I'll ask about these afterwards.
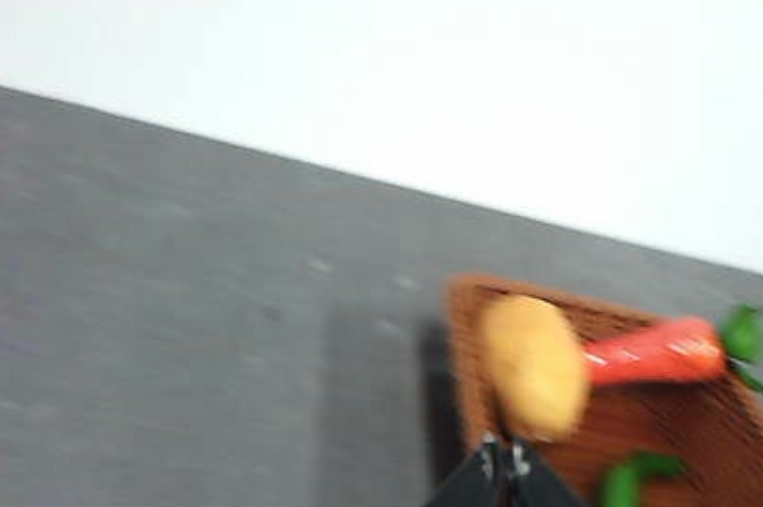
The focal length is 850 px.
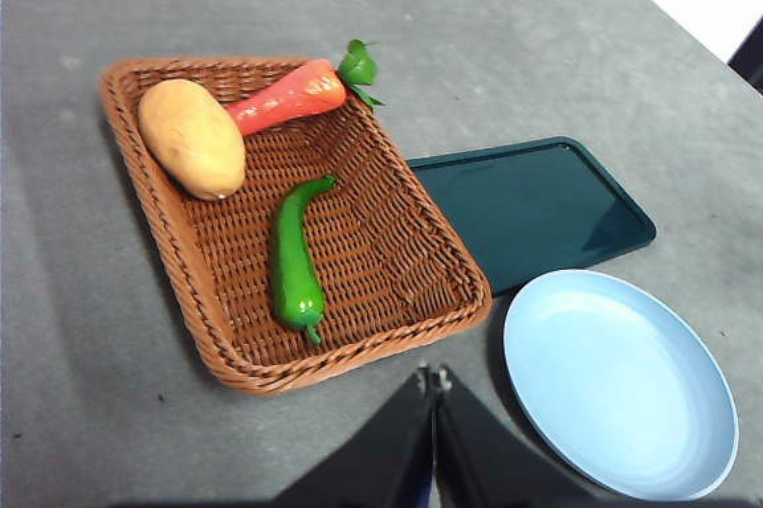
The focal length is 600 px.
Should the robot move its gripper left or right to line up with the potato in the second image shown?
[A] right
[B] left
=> B
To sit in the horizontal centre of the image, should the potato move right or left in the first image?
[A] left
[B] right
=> A
